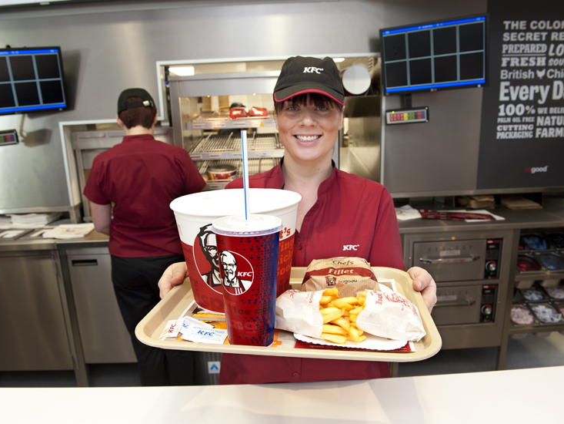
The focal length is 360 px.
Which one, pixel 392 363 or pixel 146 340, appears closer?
pixel 146 340

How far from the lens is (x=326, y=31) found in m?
2.79

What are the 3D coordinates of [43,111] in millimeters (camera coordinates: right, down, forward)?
(-1900, -799, 2858)

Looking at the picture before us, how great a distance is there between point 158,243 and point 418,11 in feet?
8.19

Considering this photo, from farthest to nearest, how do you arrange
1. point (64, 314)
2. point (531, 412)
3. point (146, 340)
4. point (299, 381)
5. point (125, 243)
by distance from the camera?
1. point (64, 314)
2. point (125, 243)
3. point (299, 381)
4. point (531, 412)
5. point (146, 340)

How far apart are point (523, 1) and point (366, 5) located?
113cm

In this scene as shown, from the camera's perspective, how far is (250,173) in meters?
3.01

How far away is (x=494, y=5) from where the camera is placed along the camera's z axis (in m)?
2.69

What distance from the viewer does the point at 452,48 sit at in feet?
8.20

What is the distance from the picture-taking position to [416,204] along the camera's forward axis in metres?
3.20

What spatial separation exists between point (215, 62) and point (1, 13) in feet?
5.71

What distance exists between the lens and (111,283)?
2.59 meters

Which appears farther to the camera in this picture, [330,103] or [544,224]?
[544,224]

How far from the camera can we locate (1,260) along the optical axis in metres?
2.52

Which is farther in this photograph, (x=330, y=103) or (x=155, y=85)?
(x=155, y=85)

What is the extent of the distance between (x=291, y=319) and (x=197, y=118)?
2486 mm

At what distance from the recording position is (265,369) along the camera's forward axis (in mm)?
1144

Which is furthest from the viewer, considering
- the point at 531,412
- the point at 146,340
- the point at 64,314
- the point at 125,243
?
the point at 64,314

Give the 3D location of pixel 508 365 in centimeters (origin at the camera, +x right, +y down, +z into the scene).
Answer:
(171, 115, 276)

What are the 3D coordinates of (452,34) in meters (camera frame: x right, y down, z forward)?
(1.15, -1.20, 2.47)

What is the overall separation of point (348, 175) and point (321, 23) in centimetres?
196

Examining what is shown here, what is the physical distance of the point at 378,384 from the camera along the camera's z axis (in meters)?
0.94

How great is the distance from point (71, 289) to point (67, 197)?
0.79 m
